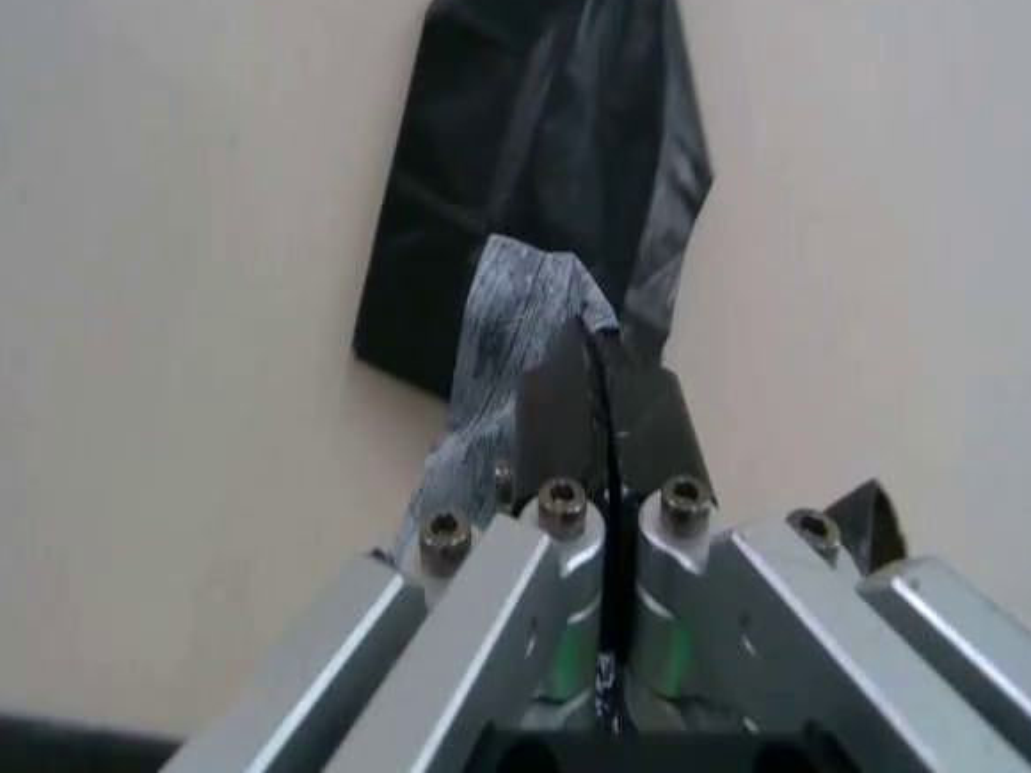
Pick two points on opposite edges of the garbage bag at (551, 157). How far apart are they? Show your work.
Actual size ≈ 28.7 cm
Edge pixels: (402, 123), (705, 193)
Apparent size = sqrt((705 - 402)^2 + (193 - 123)^2) = 311 px
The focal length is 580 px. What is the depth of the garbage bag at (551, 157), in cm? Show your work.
Distance = focal length * actual size / apparent size = 580 * 28.7 / 311 = 53.5 cm
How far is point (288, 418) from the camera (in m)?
0.52
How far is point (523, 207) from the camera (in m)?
0.49
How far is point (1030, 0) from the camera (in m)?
0.64
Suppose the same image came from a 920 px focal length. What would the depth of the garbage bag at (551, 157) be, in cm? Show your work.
Distance = focal length * actual size / apparent size = 920 * 28.7 / 311 = 84.9 cm
